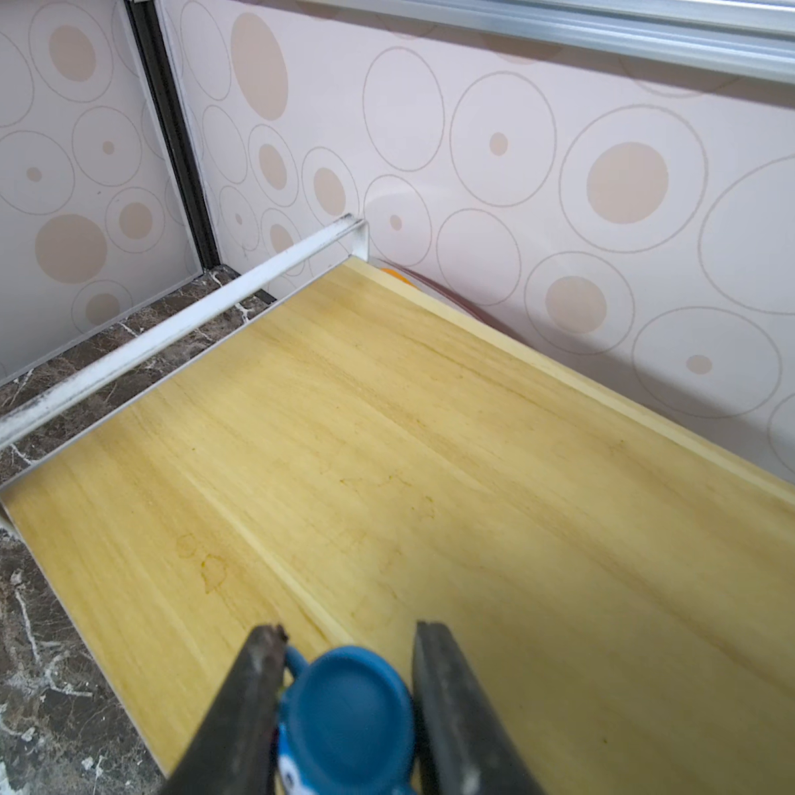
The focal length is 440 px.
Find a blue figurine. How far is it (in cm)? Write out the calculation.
Location: (348, 716)
Opposite edges: (277, 720), (413, 720)
Apparent size = 413 − 277 = 136 px
Actual size ≈ 2.4 cm
Depth = focal length × actual size ÷ apparent size = 440 × 2.4 ÷ 136 = 7.8 cm
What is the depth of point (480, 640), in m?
0.131
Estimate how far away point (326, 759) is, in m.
0.073
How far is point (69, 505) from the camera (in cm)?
16.1
